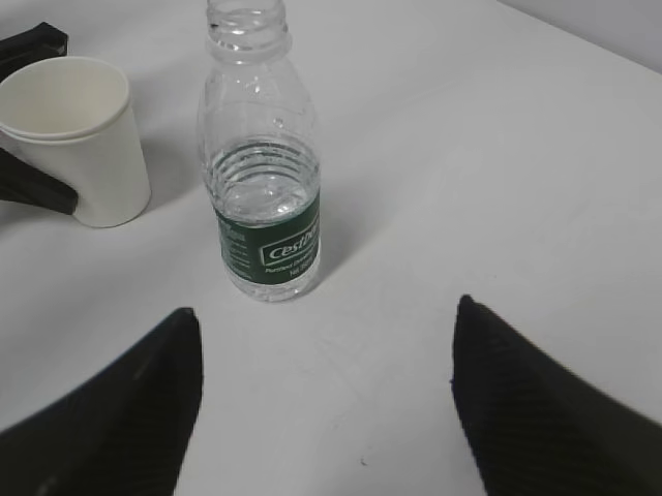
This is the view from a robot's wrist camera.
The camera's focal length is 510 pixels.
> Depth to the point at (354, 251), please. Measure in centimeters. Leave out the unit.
33.1
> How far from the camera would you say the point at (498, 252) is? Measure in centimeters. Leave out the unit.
33.3
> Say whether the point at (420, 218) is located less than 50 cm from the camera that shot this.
Yes
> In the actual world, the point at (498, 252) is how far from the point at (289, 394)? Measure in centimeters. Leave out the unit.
16.2
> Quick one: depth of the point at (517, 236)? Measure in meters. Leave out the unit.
0.342
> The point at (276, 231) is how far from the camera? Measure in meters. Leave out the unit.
0.248
